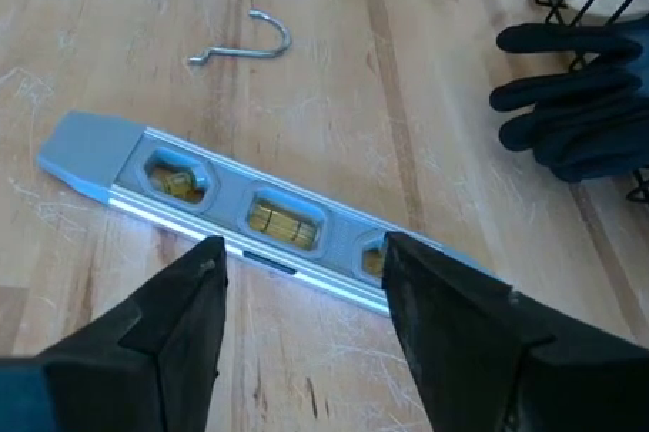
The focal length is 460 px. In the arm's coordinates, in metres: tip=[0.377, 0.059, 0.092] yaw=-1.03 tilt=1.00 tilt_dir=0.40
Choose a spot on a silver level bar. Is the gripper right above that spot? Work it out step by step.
Silver level bar: at (234, 211)
Where the gripper would land: (234, 361)
Offset right in the image ≈ -0.006 m
Offset up in the image ≈ 0.061 m
Image right, in the arm's axes = (cos(yaw), sin(yaw)) = (cos(-1.03), sin(-1.03)) = (0.515, -0.857)
Image up, in the arm's axes = (-sin(yaw), cos(yaw)) = (0.857, 0.515)
Move = offset right × image right + offset up × image up = -0.006 × (0.515, -0.857) + 0.061 × (0.857, 0.515) = (0.049, 0.037) m
Goal = tip + move = (0.377, 0.059) + (0.049, 0.037) = (0.426, 0.096) m
Length of the move = √(0.049² + 0.037²) = 0.061 m
Lined up (within 0.02 m)? 0.061 ≥ 0.02, so no
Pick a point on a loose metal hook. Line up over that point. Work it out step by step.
Loose metal hook: at (256, 53)
Where the gripper would land: (234, 361)
Offset right in the image ≈ 0.005 m
Offset up in the image ≈ 0.181 m
Image right, in the arm's axes = (cos(yaw), sin(yaw)) = (cos(-1.03), sin(-1.03)) = (0.515, -0.857)
Image up, in the arm's axes = (-sin(yaw), cos(yaw)) = (0.857, 0.515)
Move = offset right × image right + offset up × image up = 0.005 × (0.515, -0.857) + 0.181 × (0.857, 0.515) = (0.158, 0.089) m
Goal = tip + move = (0.377, 0.059) + (0.158, 0.089) = (0.535, 0.148) m
Length of the move = √(0.158² + 0.089²) = 0.181 m
Lined up to begin with (within 0.02 m)? 0.181 ≥ 0.02, so no
